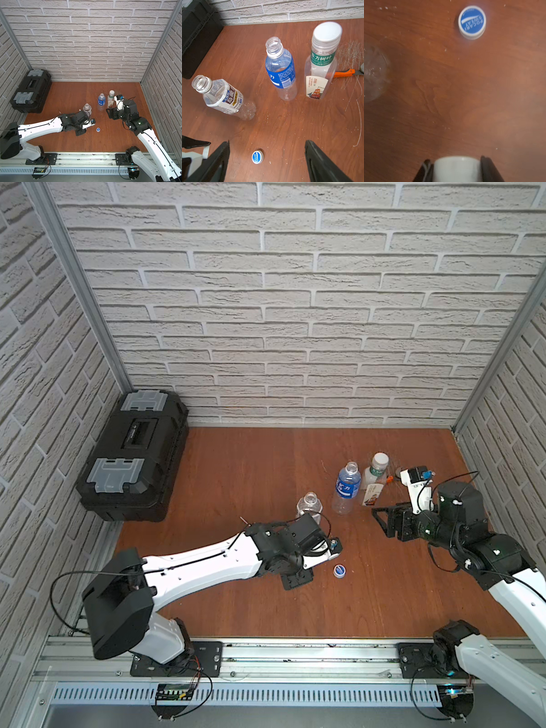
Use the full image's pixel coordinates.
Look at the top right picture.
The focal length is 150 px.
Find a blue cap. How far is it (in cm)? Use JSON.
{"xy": [471, 21], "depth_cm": 16.6}
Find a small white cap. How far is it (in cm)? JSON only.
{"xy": [457, 174], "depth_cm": 7.9}
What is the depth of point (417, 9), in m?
0.182
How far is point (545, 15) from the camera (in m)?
0.167
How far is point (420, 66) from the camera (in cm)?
18.6
